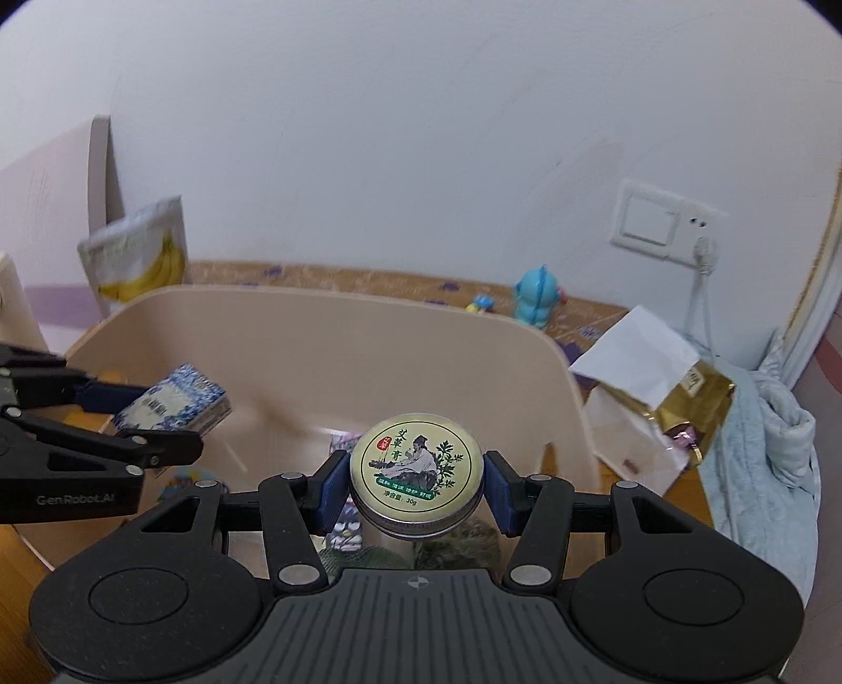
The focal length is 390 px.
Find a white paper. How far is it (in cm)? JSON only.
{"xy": [641, 357], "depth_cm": 28.8}
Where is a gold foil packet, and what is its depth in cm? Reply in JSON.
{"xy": [697, 402], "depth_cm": 25.3}
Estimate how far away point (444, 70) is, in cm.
35.5
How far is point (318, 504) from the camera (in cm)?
9.5
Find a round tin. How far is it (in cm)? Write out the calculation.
Pixel: (416, 469)
Endpoints: (351, 476), (482, 476)
Size in the image = 482 - 351 = 131 px
True size ≈ 4.4 cm
Distance = focal length × true size / size in the image = 390 × 4.4 / 131 = 13.1 cm
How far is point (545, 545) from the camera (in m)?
0.066
